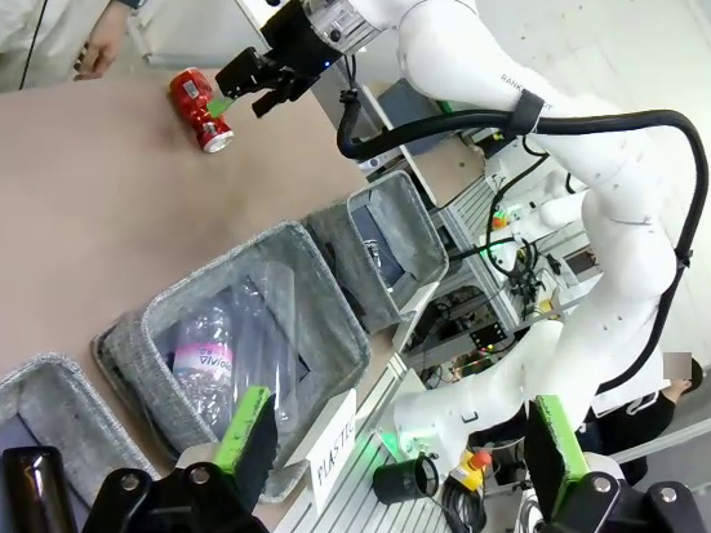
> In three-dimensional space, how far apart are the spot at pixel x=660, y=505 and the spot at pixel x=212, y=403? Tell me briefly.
Best guess: 479 mm.
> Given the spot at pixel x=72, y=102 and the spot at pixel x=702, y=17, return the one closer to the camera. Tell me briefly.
The spot at pixel x=72, y=102.
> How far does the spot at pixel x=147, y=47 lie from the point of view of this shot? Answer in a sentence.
I'd say 2148 mm.
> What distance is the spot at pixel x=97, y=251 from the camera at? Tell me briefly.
Close to 460 mm.
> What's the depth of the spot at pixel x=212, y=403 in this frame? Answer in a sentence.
The spot at pixel x=212, y=403 sits about 489 mm away.
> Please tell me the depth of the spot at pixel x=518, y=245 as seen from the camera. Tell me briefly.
Roughly 1885 mm from the viewpoint.
